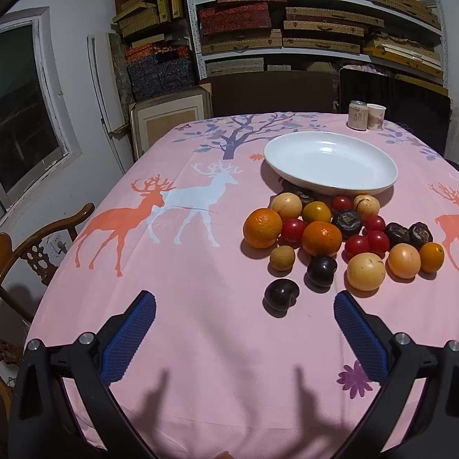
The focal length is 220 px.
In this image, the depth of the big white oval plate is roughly 0.384 meters.
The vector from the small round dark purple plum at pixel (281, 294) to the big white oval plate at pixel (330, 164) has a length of 0.304 meters.
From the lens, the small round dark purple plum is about 0.187 meters away.
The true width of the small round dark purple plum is 0.032 meters.
